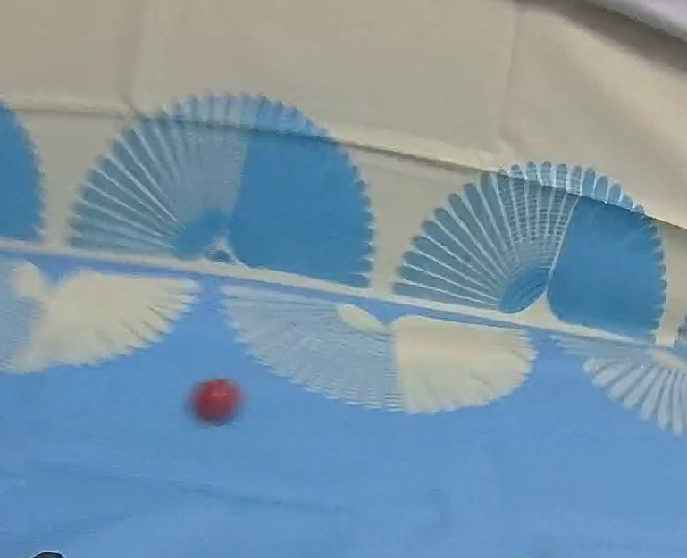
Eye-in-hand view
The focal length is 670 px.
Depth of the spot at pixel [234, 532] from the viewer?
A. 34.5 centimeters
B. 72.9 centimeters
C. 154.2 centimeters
A
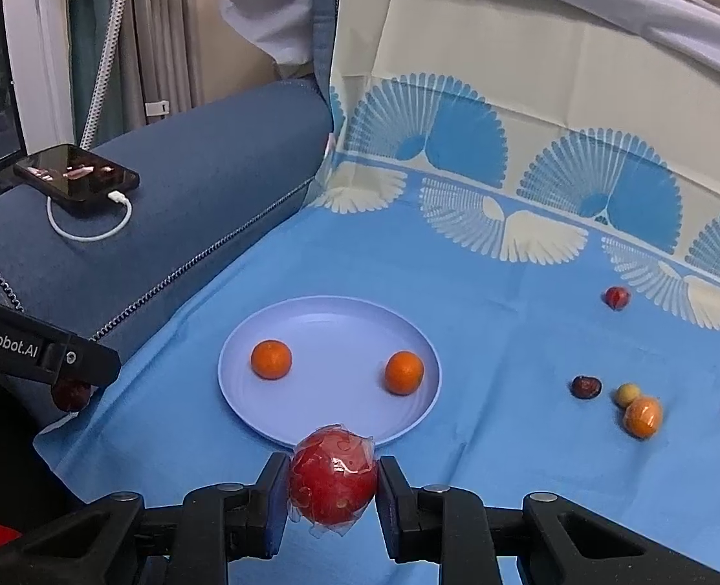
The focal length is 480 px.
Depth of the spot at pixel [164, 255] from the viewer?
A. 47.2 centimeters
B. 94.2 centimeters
A
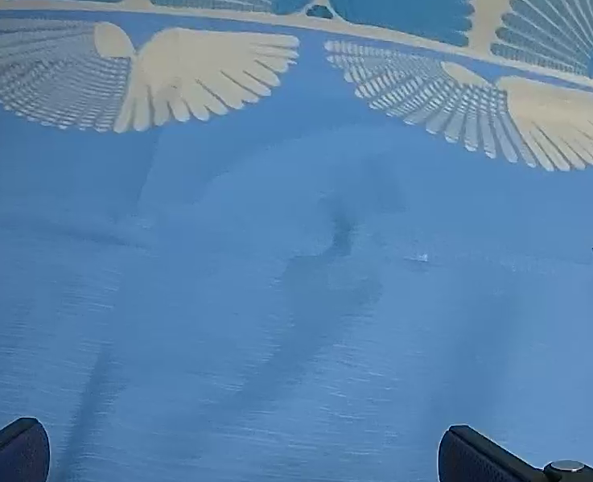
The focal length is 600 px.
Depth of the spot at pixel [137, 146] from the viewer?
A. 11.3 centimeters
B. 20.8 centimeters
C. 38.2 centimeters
C
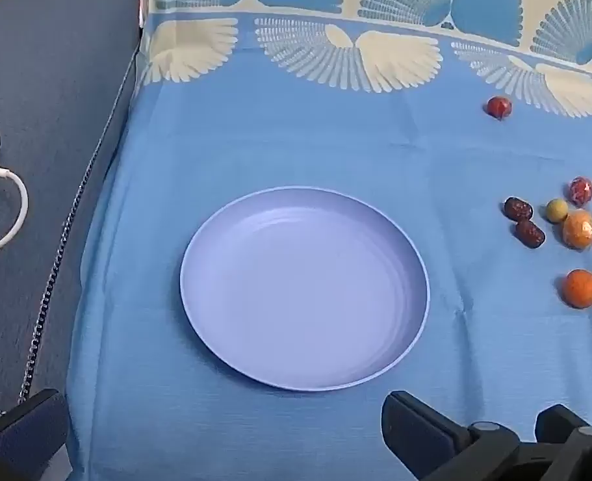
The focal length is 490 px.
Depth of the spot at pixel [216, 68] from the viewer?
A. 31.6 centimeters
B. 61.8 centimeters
B
